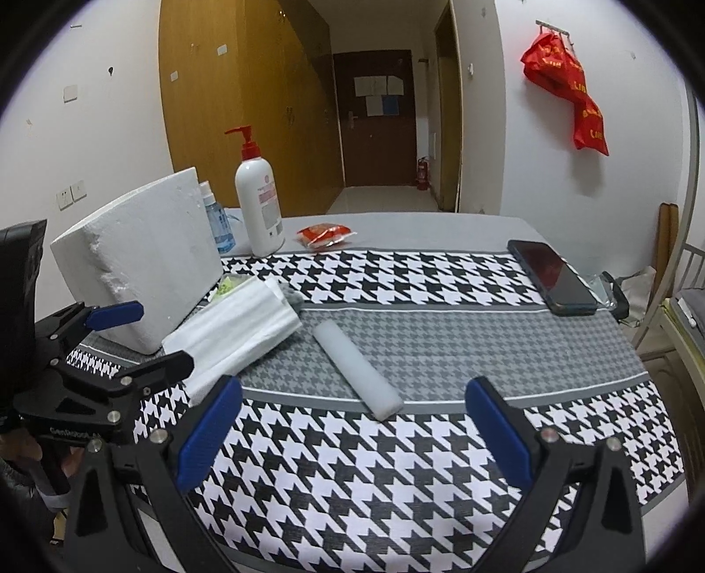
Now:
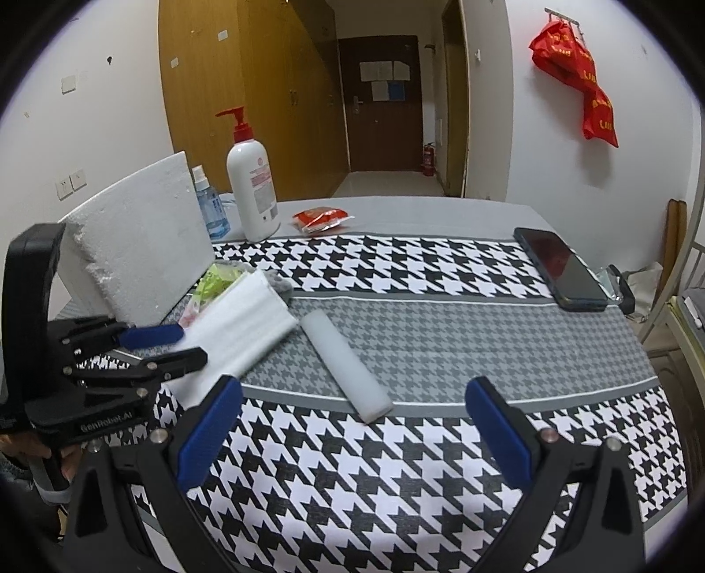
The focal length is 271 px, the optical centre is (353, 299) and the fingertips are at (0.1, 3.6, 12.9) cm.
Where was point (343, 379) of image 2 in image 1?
[356, 382]
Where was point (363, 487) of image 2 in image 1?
[380, 479]
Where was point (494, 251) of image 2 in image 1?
[489, 263]
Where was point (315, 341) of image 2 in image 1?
[327, 349]
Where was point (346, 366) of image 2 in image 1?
[358, 371]
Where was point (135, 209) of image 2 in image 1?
[149, 221]
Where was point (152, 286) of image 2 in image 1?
[165, 298]
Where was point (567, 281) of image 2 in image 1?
[559, 289]
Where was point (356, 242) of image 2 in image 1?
[359, 257]
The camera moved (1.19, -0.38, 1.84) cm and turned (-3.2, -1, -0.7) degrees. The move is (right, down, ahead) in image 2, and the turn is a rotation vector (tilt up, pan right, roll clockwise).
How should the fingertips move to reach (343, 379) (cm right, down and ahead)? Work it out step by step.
In image 1: (356, 382)
Lens distortion: small
Without the rotation = (356, 382) rotated by (3.2, 1, 0.7) degrees = (360, 366)
Shift in x = 360 - 343 = 17 px
Pixels from centre = 360 - 353 = 7 px
Depth = (focal length · move right - pixels from centre · move ahead) / shift = (271 · 1.19 - 7 · 1.84) / 17 = (322.49 - 12.88) / 17 = 309.61 / 17 = 18.2 cm
Right of the camera = (x - centre x) · depth / focal length = (343 - 353) · 18.2 / 271 = -0.7 cm
Down from the camera = (y - centre y) · depth / focal length = (379 - 299) · 18.2 / 271 = 5.4 cm
From the fingertips = (right, down, depth) - fingertips = (-0.7, 5.4, 18.2) - (0.1, 3.6, 12.9) = (-0.8, 1.8, 5.3) cm
Between the fingers? no
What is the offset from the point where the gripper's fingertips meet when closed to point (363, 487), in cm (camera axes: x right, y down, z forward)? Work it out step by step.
In image 1: (380, 479)
Lens distortion: too large to triangulate
Depth ≈ 12.5 cm
Right of the camera ≈ 0.6 cm
Down from the camera ≈ 10.5 cm
From the fingertips = (right, down, depth) - fingertips = (0.6, 10.5, 12.5) - (0.1, 3.6, 12.9) = (0.5, 6.9, -0.4) cm
Between the fingers? no
